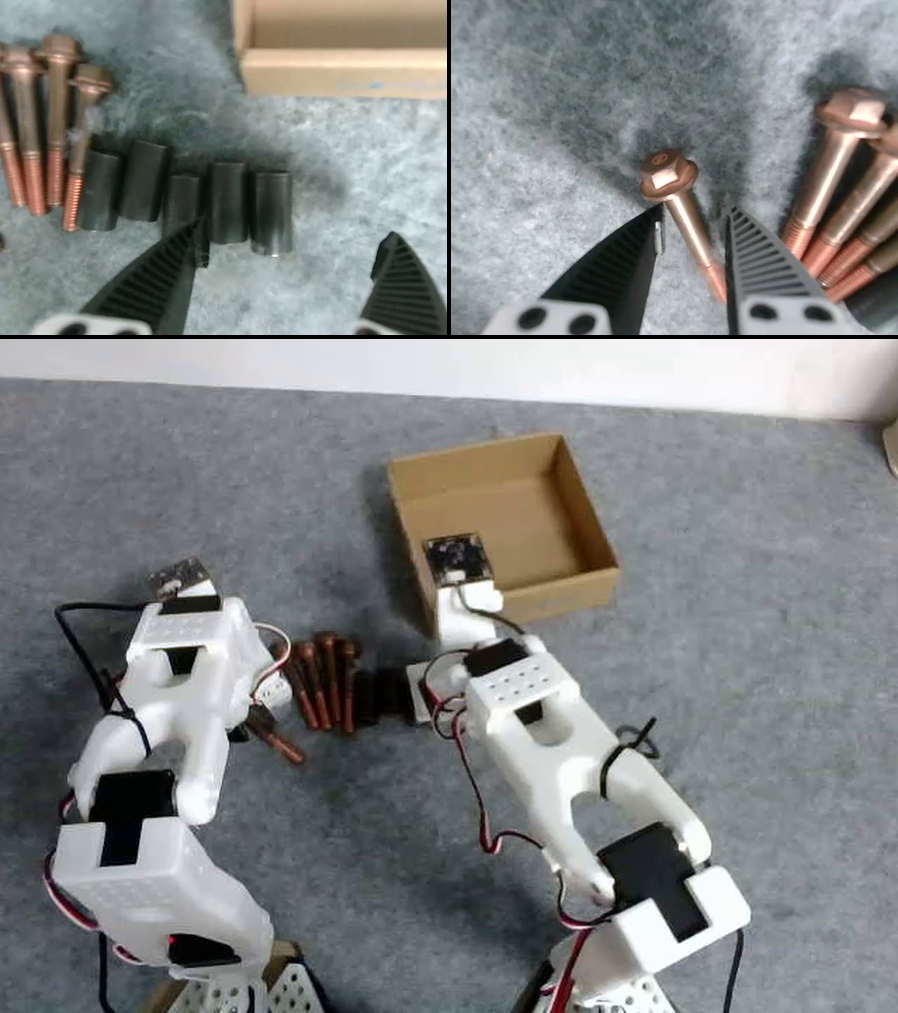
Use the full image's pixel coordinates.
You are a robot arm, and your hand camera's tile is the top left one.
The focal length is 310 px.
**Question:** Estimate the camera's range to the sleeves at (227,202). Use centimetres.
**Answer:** I'd estimate 12.5 centimetres.

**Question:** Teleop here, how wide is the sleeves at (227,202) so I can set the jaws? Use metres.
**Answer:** 0.017 metres or so.

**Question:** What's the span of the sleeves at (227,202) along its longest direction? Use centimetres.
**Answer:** It's about 3.2 centimetres long.

